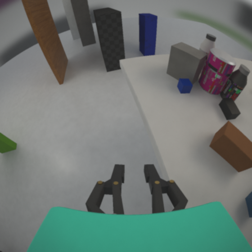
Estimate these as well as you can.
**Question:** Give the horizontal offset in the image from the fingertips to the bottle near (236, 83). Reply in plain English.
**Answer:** Measured sideways from the fingers, the position of the bottle near (236, 83) is 25.3 cm to the right.

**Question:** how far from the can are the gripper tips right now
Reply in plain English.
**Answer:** Distance from the fingertips to the can: 27.5 cm.

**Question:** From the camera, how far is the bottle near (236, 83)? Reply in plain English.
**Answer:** In this image, the depth of the bottle near (236, 83) is roughly 20.0 cm.

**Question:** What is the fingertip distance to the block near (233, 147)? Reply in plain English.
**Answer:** Measured at the fingertips, my distance to the block near (233, 147) is 17.3 cm.

